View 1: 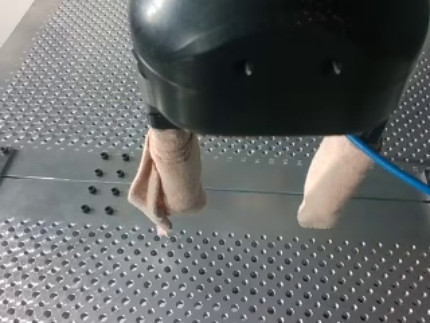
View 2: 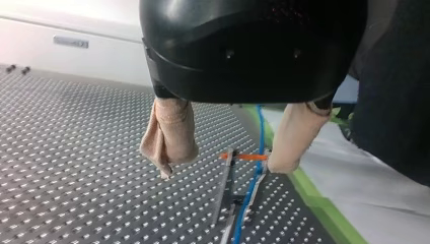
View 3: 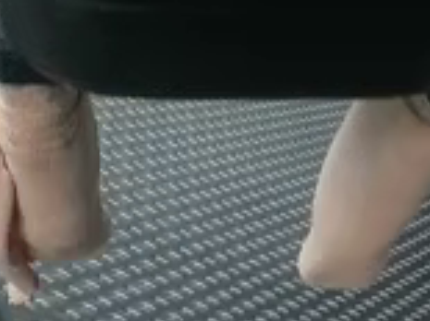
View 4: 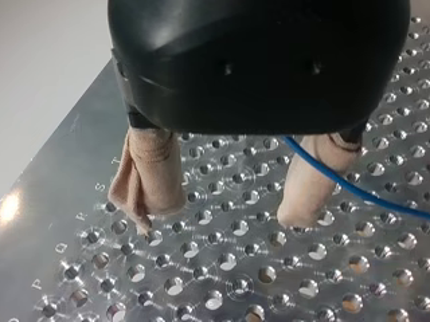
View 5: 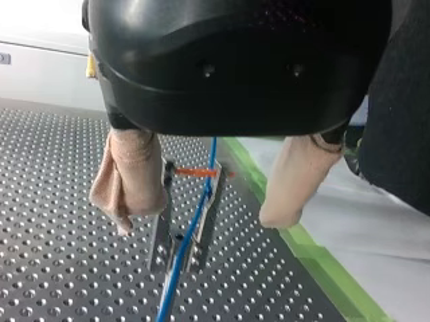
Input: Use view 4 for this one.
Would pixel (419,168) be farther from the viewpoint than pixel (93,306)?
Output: yes
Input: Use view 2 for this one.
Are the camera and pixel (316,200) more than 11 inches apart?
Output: yes
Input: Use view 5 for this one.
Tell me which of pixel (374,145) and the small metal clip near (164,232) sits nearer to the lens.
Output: the small metal clip near (164,232)
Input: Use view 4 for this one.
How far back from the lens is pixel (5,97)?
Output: 11.2 inches
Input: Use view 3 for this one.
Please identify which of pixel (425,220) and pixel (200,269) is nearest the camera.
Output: pixel (200,269)
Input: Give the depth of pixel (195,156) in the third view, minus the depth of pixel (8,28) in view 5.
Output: -15.5 inches
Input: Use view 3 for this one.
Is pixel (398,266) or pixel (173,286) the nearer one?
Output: pixel (173,286)
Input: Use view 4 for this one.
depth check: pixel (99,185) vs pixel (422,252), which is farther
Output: pixel (99,185)
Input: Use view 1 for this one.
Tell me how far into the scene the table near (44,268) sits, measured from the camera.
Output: 18.8 inches
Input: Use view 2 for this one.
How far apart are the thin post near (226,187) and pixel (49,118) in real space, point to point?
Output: 17.3 inches
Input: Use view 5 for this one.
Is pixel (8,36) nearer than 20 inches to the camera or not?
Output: no
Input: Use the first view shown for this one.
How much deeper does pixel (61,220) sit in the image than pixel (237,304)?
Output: 3.1 inches
